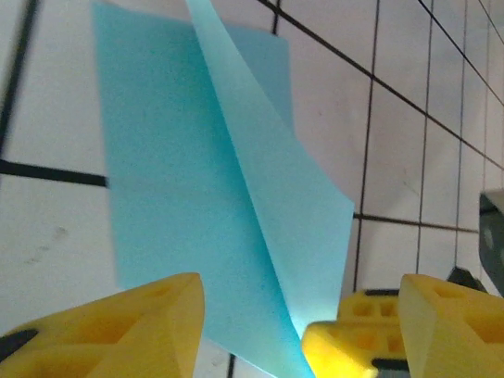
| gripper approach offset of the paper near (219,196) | 7 centimetres |
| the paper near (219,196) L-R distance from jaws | left: 4 centimetres |
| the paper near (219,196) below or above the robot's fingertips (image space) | above |
